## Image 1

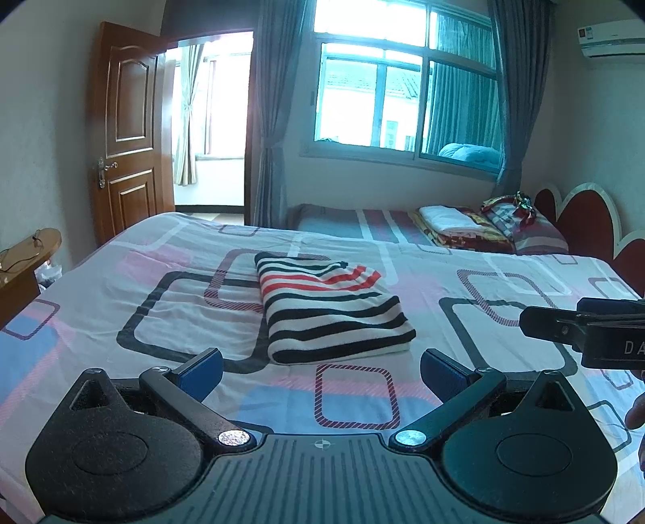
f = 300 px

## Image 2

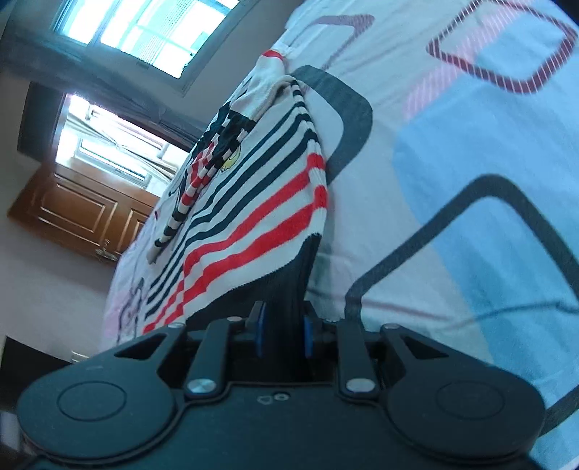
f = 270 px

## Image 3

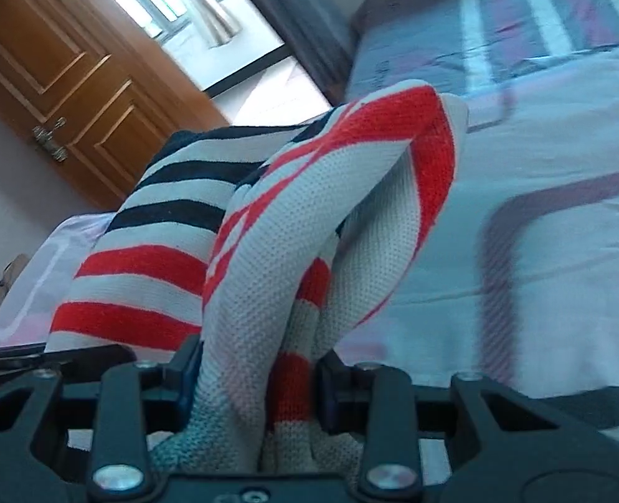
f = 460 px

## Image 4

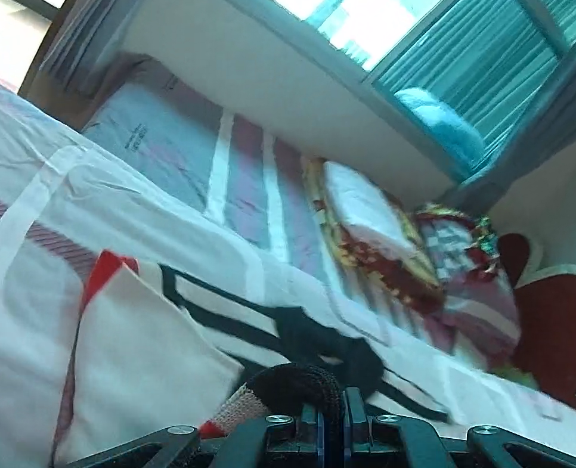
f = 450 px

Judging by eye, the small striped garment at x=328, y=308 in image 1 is 0.48 metres from the camera.
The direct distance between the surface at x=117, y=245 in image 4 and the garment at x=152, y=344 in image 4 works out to 0.10 metres.
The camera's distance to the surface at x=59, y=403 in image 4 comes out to 0.22 metres.
